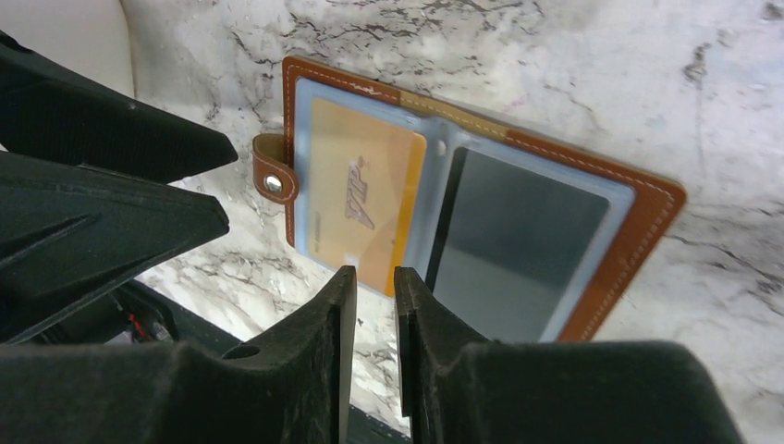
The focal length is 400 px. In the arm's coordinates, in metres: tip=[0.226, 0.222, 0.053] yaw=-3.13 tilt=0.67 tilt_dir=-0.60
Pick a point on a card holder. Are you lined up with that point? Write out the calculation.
Card holder: at (417, 185)
Where the gripper would land, going straight down: (416, 238)
Error right in the picture ≈ 0.000 m
Error up in the picture ≈ 0.025 m
Picture right, in the arm's axes = (cos(yaw), sin(yaw)) = (cos(-3.13), sin(-3.13)) = (-1.000, -0.012)
Picture up, in the arm's axes = (-sin(yaw), cos(yaw)) = (0.012, -1.000)
Move = error right · picture right + error up · picture up = 0.000 · (-1.000, -0.012) + 0.025 · (0.012, -1.000) = (0.000, -0.025) m
New position = tip + move = (0.226, 0.222) + (0.000, -0.025) = (0.226, 0.197) m
Length of the move = √(0.000² + (-0.025)²) = 0.025 m
Lined up (within 0.02 m)? 0.025 ≥ 0.02, so no
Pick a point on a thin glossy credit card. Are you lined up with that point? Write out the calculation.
Thin glossy credit card: at (366, 152)
Where the gripper would land, going straight down: (416, 238)
Error right in the picture ≈ -0.024 m
Error up in the picture ≈ 0.034 m
Picture right, in the arm's axes = (cos(yaw), sin(yaw)) = (cos(-3.13), sin(-3.13)) = (-1.000, -0.012)
Picture up, in the arm's axes = (-sin(yaw), cos(yaw)) = (0.012, -1.000)
Move = error right · picture right + error up · picture up = -0.024 · (-1.000, -0.012) + 0.034 · (0.012, -1.000) = (0.024, -0.034) m
New position = tip + move = (0.226, 0.222) + (0.024, -0.034) = (0.250, 0.188) m
Length of the move = √(0.024² + (-0.034)²) = 0.042 m
Lined up (within 0.02 m)? 0.042 ≥ 0.02, so no
